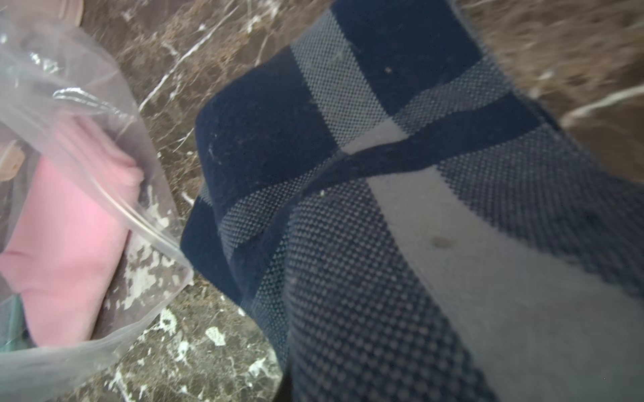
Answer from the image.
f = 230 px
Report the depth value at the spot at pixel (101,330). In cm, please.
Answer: 28.0
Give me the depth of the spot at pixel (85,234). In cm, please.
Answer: 24.4
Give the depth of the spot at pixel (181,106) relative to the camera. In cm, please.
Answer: 23.8
